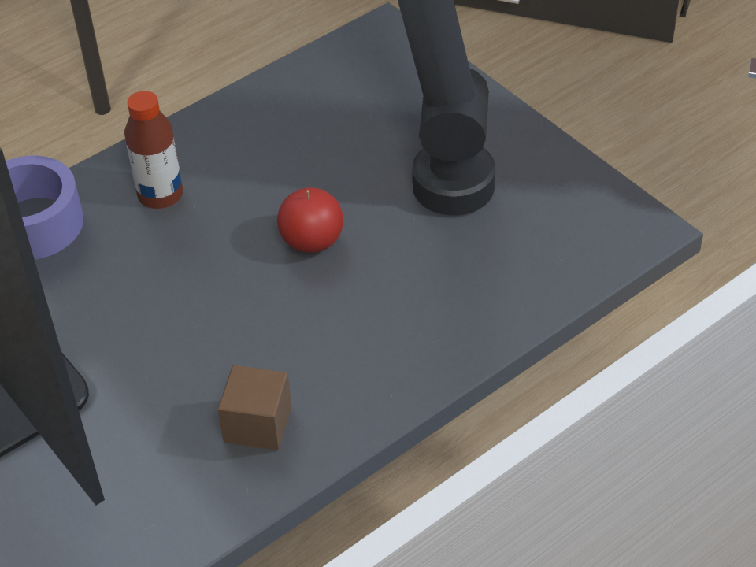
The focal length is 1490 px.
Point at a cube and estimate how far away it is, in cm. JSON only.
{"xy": [255, 407], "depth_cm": 129.1}
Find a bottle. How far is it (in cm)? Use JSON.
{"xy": [152, 152], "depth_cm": 147.5}
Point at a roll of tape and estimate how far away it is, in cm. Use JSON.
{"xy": [50, 185], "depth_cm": 152.9}
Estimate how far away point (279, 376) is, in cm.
131.4
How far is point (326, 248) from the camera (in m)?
1.47
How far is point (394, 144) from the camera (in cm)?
158.7
